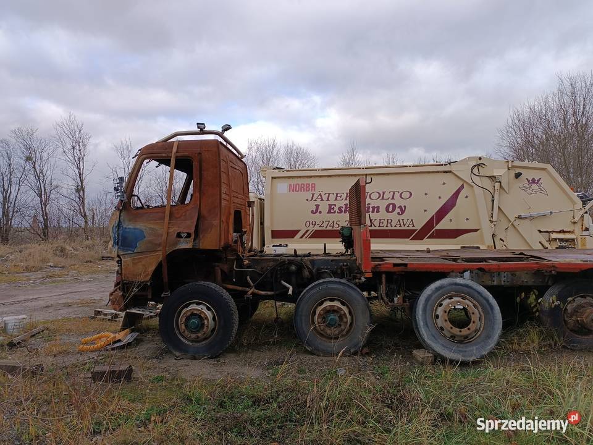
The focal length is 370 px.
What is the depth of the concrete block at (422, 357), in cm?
429.3
